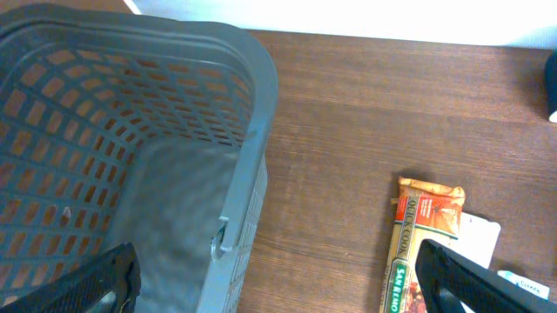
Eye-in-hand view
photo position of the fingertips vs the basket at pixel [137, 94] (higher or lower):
lower
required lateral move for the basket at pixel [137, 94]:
left
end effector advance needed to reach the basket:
29.7 cm
